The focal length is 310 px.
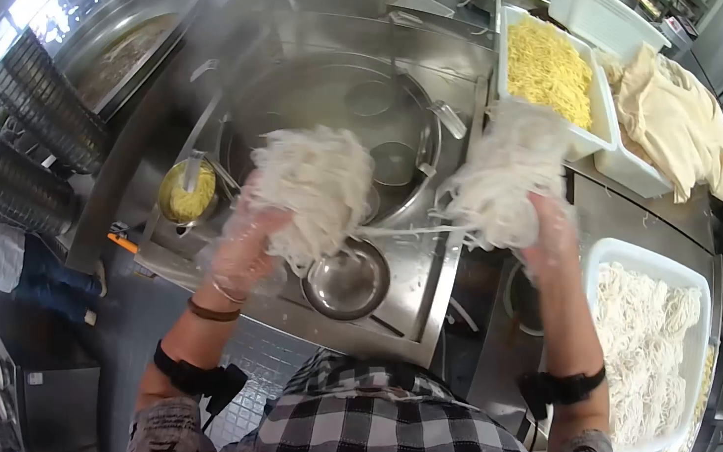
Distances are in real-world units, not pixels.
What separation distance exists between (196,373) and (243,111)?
0.610m

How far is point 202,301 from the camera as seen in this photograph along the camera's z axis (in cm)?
28.0

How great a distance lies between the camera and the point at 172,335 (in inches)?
10.70

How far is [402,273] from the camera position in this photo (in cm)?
58.8

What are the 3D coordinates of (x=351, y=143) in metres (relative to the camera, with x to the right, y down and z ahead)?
(-0.009, -0.071, 0.256)

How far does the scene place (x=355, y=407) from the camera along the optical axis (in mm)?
225

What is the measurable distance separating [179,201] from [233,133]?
0.674 ft

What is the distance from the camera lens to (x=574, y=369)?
244mm

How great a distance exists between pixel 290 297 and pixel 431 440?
38.1cm

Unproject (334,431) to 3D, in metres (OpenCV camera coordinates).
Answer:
(-0.022, 0.159, 0.197)

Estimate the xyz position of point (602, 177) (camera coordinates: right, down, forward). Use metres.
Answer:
(0.686, -0.139, 0.658)

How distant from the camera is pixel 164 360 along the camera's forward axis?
0.262m

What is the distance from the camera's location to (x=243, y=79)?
69.7 centimetres

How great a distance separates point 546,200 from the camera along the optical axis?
0.237m

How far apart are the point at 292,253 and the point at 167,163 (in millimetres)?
964

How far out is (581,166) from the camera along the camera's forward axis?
2.161ft

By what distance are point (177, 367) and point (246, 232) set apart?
17.9cm
